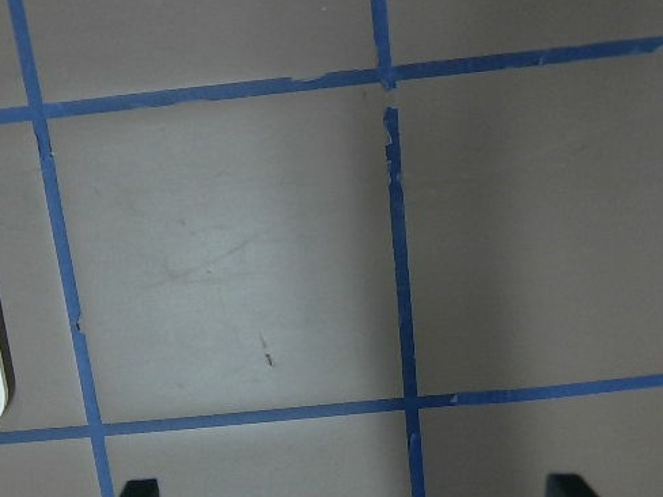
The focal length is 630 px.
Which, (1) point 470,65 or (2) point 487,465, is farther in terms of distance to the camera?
(2) point 487,465

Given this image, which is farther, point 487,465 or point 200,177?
point 487,465

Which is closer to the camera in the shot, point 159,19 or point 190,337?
point 159,19

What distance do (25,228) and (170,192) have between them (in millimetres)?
109

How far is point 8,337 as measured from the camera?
0.457 meters

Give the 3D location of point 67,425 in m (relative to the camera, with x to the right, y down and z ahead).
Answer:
(-0.203, 0.136, 0.471)

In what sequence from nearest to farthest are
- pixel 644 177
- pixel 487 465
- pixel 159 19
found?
pixel 159 19 → pixel 644 177 → pixel 487 465

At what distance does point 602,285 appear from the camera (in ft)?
1.515

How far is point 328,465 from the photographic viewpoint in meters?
0.484

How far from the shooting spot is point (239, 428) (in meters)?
0.476

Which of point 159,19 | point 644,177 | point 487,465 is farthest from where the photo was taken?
point 487,465

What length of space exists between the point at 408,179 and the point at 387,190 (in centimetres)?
1.6

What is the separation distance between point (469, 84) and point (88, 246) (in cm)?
28.8

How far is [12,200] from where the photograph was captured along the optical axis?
1.434 ft

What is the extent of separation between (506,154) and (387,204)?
8.7 cm

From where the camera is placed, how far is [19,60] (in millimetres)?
419

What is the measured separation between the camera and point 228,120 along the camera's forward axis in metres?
0.431

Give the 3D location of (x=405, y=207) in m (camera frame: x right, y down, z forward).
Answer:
(0.052, -0.029, 0.447)

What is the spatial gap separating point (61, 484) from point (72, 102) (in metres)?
0.293

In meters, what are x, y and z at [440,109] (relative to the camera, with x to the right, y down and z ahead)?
(0.074, -0.094, 0.434)

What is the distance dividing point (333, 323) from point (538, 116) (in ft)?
0.663

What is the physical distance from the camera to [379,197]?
44.5 cm

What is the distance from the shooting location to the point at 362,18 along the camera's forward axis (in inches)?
16.58
